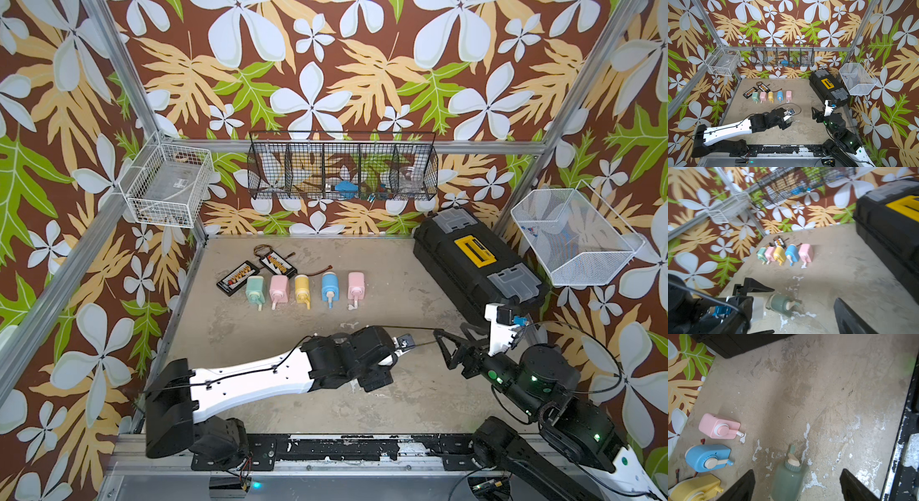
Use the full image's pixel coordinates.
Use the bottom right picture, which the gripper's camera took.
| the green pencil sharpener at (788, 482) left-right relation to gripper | left |
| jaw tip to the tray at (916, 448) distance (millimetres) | 253 |
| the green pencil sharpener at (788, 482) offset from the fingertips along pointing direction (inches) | 1.8 |
